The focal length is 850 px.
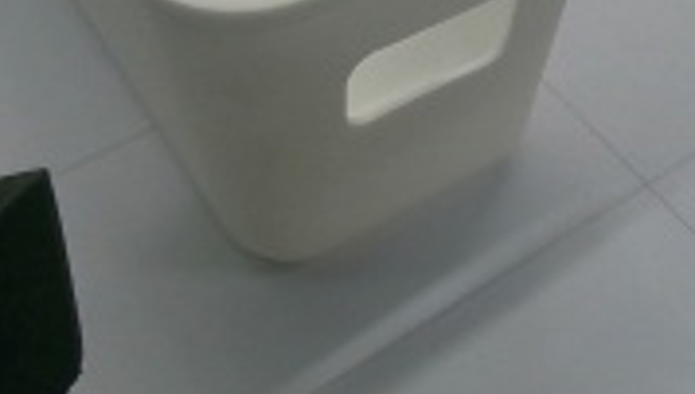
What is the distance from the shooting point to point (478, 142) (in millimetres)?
212

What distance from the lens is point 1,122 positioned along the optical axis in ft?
0.82

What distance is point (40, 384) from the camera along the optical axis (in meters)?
0.09

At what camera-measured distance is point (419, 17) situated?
15.8 centimetres

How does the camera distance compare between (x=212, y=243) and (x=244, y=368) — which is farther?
(x=212, y=243)

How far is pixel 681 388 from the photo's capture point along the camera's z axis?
19.4 cm

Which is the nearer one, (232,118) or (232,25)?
(232,25)

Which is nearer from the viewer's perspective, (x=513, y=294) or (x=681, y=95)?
(x=513, y=294)

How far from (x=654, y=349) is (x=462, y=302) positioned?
0.159 ft

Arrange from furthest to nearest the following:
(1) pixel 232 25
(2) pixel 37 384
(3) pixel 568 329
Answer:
1. (3) pixel 568 329
2. (1) pixel 232 25
3. (2) pixel 37 384

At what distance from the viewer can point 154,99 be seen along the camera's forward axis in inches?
8.90

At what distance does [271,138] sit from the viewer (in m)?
0.17

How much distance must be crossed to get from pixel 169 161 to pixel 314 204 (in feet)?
0.20

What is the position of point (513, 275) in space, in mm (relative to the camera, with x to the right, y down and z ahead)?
(43, 20, 214)

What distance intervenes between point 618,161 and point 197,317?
4.78 inches

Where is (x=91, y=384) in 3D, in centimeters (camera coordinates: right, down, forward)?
(-5.9, 4.4, 20.2)

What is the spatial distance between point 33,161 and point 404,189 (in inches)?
4.08

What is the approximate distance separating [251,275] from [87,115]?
7.2cm

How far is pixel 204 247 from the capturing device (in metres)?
0.22

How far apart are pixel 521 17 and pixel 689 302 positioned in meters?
0.09

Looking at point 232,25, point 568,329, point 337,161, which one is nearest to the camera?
point 232,25

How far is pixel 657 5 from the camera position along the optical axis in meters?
0.27

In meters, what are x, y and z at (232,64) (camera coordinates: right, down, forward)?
(-0.019, -0.022, 0.148)
